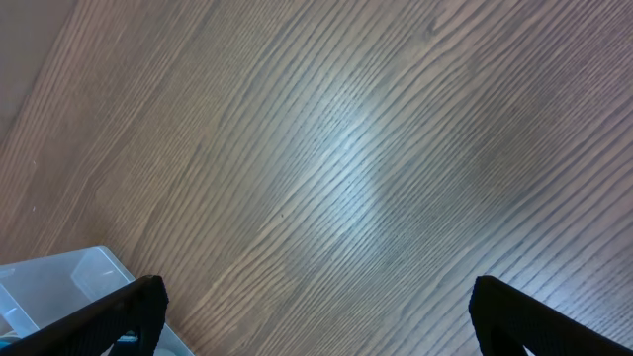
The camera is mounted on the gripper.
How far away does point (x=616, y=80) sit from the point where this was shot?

roughly 263 millimetres

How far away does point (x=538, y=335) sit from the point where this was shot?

roughly 67 millimetres

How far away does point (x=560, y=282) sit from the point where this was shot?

roughly 285 millimetres

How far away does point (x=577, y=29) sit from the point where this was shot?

roughly 267 millimetres

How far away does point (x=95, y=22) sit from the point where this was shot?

roughly 403 millimetres

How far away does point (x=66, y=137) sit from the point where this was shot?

roughly 431 millimetres

